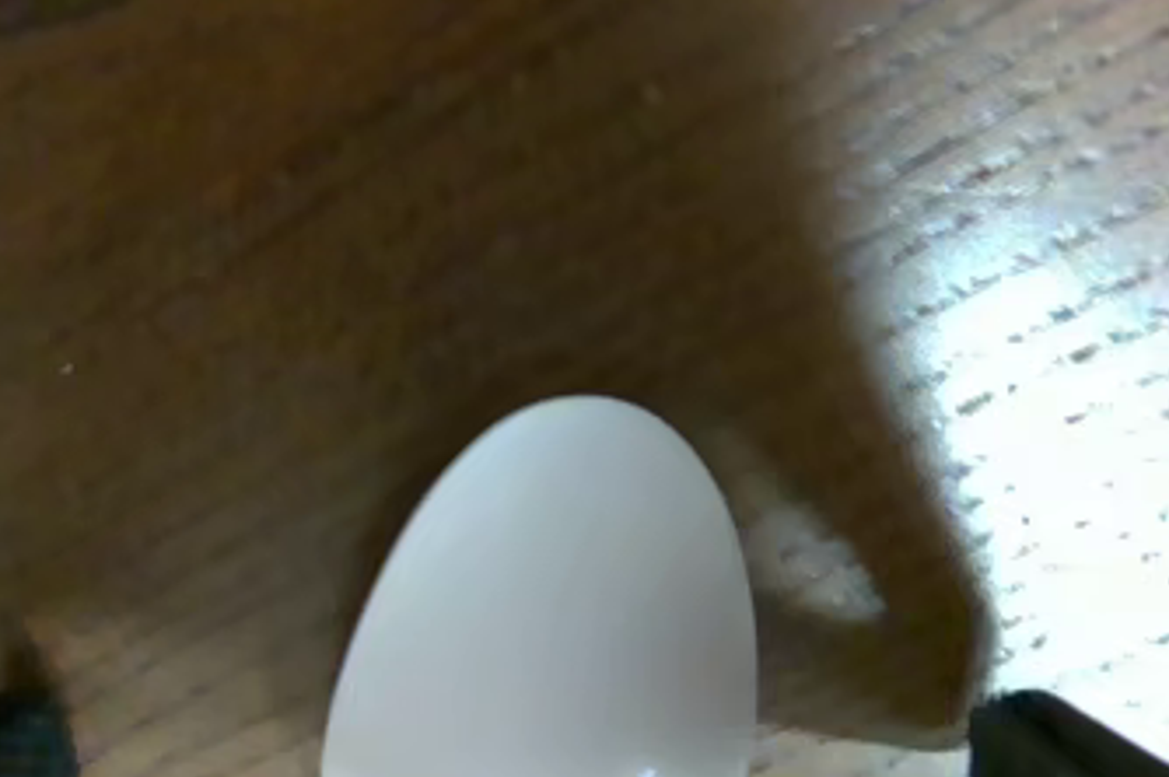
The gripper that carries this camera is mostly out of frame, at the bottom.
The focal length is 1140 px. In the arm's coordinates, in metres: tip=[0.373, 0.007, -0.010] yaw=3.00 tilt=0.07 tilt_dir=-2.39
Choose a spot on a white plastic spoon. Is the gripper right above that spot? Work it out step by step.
White plastic spoon: at (544, 663)
Where the gripper would land: (493, 749)
Error right in the picture ≈ 0.004 m
Error up in the picture ≈ 0.012 m
Picture right, in the arm's axes = (cos(yaw), sin(yaw)) = (cos(3.00), sin(3.00)) = (-0.990, 0.141)
Picture up, in the arm's axes = (-sin(yaw), cos(yaw)) = (-0.141, -0.990)
Move = error right · picture right + error up · picture up = 0.004 · (-0.990, 0.141) + 0.012 · (-0.141, -0.990) = (-0.006, -0.011) m
New position = tip + move = (0.373, 0.007) + (-0.006, -0.011) = (0.367, -0.004) m
Distance to move = √((-0.006)² + (-0.011)²) = 0.013 m
Lined up (within 0.02 m)? 0.013 < 0.02, so yes
